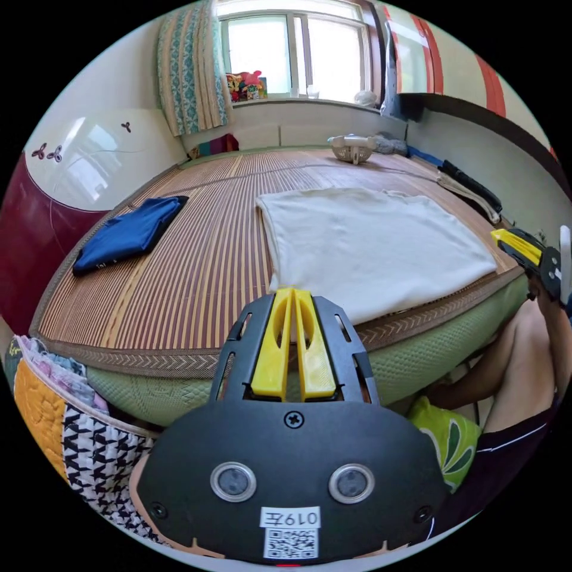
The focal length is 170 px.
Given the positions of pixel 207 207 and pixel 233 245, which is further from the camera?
pixel 207 207

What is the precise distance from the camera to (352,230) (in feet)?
1.664

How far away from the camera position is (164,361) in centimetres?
28.2

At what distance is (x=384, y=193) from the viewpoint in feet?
2.276

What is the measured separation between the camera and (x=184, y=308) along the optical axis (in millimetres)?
366

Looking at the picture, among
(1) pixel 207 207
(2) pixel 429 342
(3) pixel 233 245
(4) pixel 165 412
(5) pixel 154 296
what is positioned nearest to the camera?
(4) pixel 165 412

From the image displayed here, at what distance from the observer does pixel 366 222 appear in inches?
21.16

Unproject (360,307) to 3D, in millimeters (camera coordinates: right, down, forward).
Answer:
(152, 36, 342)

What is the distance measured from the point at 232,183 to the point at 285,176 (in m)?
0.360

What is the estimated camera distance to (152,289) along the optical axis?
0.403m

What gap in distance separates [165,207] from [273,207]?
2.062 feet

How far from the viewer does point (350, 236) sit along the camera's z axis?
488 millimetres

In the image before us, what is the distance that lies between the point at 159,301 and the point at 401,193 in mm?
1163

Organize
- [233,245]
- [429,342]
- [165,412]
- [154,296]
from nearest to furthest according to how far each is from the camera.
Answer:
[165,412] → [429,342] → [154,296] → [233,245]

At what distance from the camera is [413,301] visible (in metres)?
0.353

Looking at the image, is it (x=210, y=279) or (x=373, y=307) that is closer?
(x=373, y=307)

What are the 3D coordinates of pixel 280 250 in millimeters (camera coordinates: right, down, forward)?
(-24, -105, 430)

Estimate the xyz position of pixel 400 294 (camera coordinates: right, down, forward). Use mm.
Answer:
(267, 9, 357)

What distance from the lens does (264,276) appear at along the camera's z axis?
1.386 ft

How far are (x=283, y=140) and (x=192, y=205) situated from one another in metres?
2.536

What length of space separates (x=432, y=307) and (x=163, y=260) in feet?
2.791

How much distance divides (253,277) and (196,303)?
157mm

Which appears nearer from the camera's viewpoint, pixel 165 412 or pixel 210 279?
pixel 165 412
